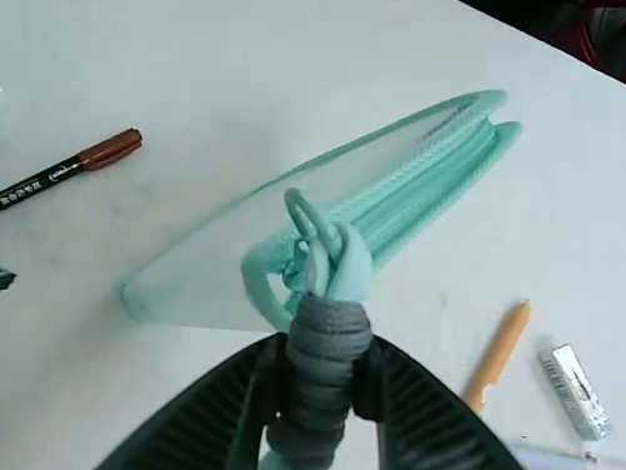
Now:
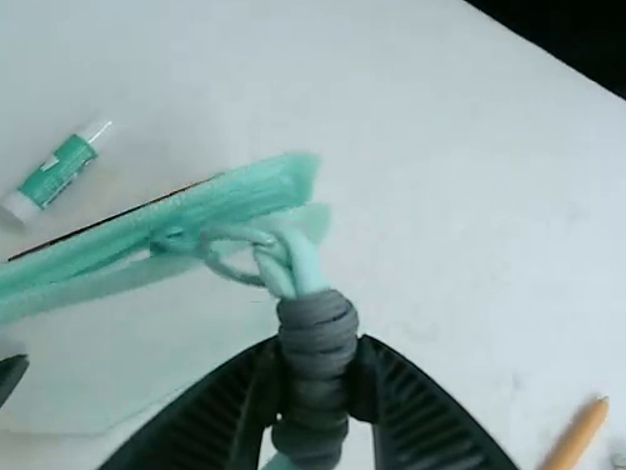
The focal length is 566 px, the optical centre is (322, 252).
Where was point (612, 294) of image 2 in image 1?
[523, 205]
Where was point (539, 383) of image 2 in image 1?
[464, 295]
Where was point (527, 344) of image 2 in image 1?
[450, 261]
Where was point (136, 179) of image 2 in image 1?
[37, 143]
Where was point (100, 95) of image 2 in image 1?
out of view
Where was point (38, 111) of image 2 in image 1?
out of view
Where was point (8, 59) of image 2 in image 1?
out of view
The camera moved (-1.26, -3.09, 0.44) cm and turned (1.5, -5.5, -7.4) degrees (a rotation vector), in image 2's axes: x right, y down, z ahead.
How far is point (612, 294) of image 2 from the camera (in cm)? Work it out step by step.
Match in image 1: (523, 205)
Lens distortion: small
Without the rotation = (523, 205) rotated by (-1.5, 5.5, 7.4) degrees = (590, 249)
Disparity in y = 249 - 294 = -45 px
Pixels from centre = 249 - 252 = -3 px
Depth = (focal length × move down - pixels from centre × move ahead) / disparity = (566 × (-3.09) - (-3) × 0.44) / (-45) = (-1748.94 - (-1.32)) / (-45) = -1747.62 / (-45) = 38.8 cm
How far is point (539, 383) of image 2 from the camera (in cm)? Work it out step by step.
Match in image 1: (464, 295)
Lens distortion: small
Without the rotation = (464, 295) rotated by (-1.5, 5.5, 7.4) degrees = (516, 333)
Disparity in y = 333 - 383 = -50 px
Pixels from centre = 333 - 252 = 81 px
Depth = (focal length × move down - pixels from centre × move ahead) / disparity = (566 × (-3.09) - 81 × 0.44) / (-50) = (-1748.94 - 35.64) / (-50) = -1784.58 / (-50) = 35.7 cm
